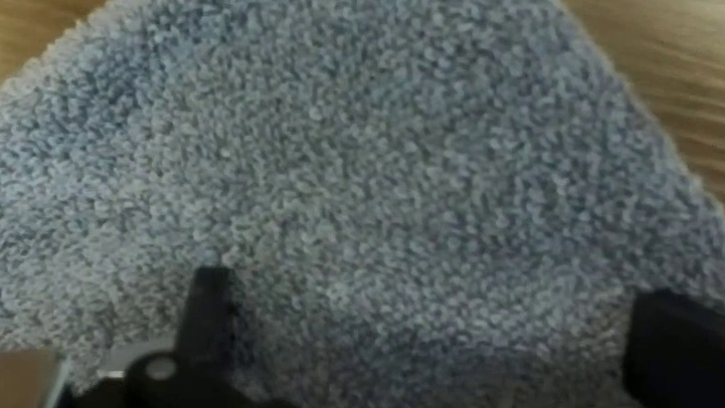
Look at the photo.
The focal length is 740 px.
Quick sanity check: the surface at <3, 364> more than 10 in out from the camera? no
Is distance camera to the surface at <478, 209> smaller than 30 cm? yes
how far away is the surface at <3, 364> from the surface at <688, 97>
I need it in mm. 142 mm
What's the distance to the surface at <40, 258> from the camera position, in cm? 16.7 cm
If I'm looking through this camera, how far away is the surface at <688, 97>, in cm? 16.1 cm
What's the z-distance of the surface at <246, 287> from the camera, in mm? 163 mm
